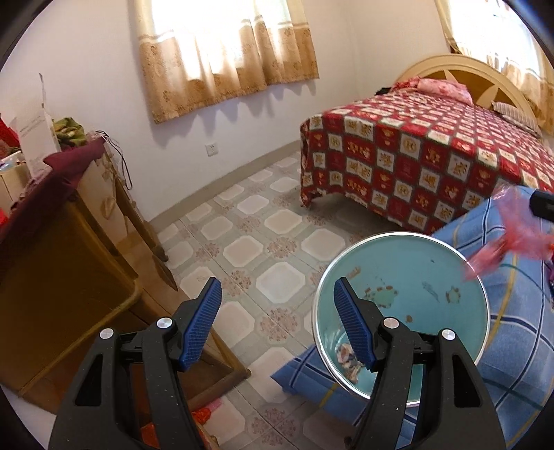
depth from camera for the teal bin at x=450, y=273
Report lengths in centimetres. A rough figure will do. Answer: Its depth is about 22 centimetres.
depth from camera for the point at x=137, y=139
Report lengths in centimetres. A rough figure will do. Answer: Its depth is about 104 centimetres.
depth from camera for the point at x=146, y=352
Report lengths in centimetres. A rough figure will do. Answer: Its depth is about 5 centimetres.
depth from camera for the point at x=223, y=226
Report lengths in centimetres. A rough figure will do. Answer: Its depth is about 131 centimetres.
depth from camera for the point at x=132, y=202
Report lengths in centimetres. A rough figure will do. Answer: Its depth is about 103 centimetres.
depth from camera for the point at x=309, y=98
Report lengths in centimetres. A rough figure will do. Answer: Its depth is about 182 centimetres.
